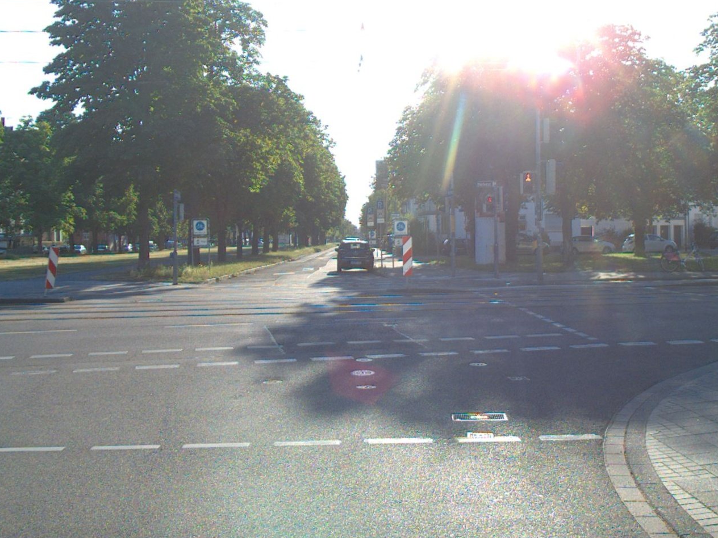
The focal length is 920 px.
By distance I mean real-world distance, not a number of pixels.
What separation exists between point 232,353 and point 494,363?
353 centimetres

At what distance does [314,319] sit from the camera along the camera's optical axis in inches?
635

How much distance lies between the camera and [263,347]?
12.9 meters

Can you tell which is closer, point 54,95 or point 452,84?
point 54,95

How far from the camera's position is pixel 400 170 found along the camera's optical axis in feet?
152

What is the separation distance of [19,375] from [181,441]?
15.0 feet

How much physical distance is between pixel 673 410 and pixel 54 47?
120ft

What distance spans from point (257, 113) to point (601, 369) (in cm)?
3779

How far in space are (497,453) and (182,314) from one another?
40.3 ft

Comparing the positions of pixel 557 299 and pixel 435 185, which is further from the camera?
pixel 435 185

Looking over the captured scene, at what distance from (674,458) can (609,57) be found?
2813 cm

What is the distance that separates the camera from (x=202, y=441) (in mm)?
7236

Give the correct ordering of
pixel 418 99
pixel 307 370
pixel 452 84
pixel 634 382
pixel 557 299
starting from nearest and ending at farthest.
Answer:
pixel 634 382, pixel 307 370, pixel 557 299, pixel 452 84, pixel 418 99

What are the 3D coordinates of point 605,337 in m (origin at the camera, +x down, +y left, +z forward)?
(0.94, -3.52, 12.97)

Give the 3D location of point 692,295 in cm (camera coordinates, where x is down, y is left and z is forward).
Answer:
(55, -727, 1971)

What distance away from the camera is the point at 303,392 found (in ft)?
30.6

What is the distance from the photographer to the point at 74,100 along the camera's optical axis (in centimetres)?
3784

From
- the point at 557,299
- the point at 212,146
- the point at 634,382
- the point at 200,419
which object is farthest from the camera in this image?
the point at 212,146

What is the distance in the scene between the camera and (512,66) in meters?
34.5

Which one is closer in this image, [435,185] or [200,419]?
[200,419]

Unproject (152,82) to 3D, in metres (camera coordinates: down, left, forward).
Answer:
(-6.97, 8.06, 36.19)

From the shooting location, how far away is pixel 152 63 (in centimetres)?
3751

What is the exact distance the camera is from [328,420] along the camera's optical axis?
312 inches
